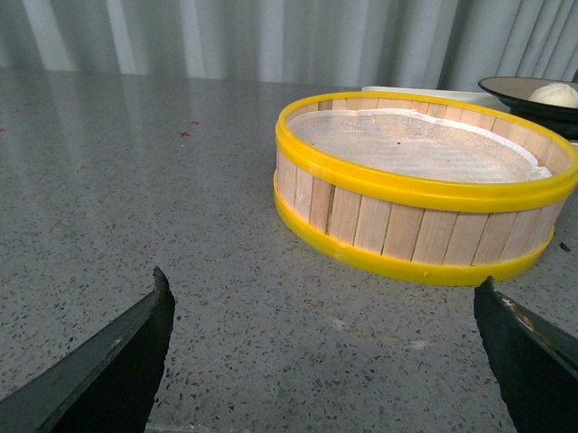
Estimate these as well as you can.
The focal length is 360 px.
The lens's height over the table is 14.4 cm.
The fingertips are 7.3 cm off the table.
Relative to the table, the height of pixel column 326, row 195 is 4.3 cm.
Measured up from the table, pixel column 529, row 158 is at 4.3 cm.
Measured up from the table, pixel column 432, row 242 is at 3.0 cm.
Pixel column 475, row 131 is 4.5 cm above the table.
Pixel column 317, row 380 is 0.0 cm above the table.
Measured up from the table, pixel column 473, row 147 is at 3.3 cm.
